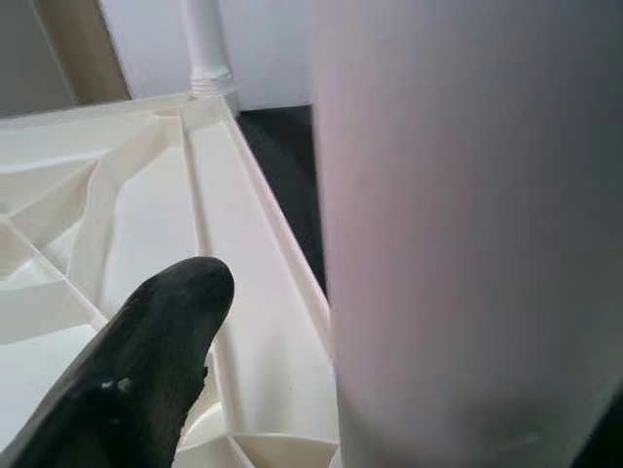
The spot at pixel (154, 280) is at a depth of 10 centimeters.
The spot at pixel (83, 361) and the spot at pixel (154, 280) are 3 centimeters apart.
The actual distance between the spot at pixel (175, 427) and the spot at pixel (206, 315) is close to 2 centimeters.
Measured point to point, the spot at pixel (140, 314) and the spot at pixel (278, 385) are 8 centimeters apart.
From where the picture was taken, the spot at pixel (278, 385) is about 14 centimeters away.
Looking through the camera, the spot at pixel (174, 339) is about 7 centimeters away.
